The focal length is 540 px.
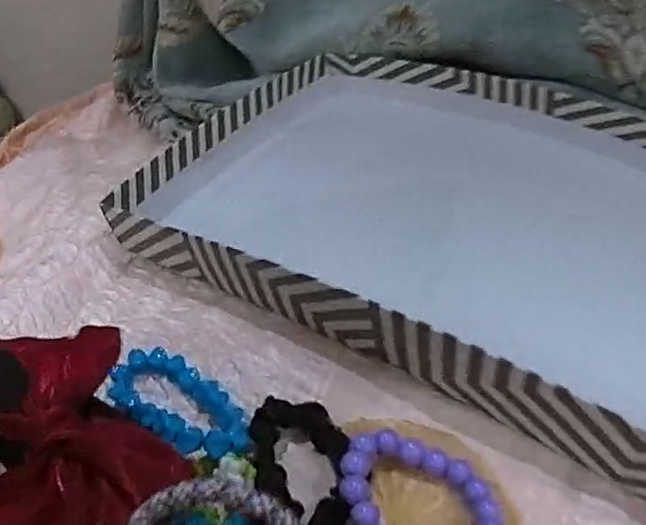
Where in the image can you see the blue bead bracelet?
(176,404)

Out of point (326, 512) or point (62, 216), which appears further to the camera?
point (62, 216)

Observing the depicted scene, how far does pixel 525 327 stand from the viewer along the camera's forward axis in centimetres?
21.4

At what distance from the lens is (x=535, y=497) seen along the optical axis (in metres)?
0.155

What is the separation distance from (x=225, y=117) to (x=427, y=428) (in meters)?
0.252

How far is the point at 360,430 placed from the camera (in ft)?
0.610

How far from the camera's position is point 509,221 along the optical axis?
27.0cm

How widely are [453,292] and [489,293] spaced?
0.017 m

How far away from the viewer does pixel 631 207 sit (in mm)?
271

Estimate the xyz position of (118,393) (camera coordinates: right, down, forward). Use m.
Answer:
(-0.083, 0.051, 0.201)

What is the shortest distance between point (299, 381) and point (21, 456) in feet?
0.375

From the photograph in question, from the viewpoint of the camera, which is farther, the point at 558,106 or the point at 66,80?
the point at 66,80

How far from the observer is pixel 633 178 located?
0.288 metres

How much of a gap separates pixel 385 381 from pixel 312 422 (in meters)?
0.037

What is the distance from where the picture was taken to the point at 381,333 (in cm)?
19.4

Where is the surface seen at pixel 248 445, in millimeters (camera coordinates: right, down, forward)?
(-26, 63, 174)

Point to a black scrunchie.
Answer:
(298,447)

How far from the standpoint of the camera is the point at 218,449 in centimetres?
16.7

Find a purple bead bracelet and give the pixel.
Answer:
[428,500]

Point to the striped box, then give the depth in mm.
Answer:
[376,326], 193 mm

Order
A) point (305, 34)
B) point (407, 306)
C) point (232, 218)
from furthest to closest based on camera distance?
point (305, 34) > point (232, 218) > point (407, 306)
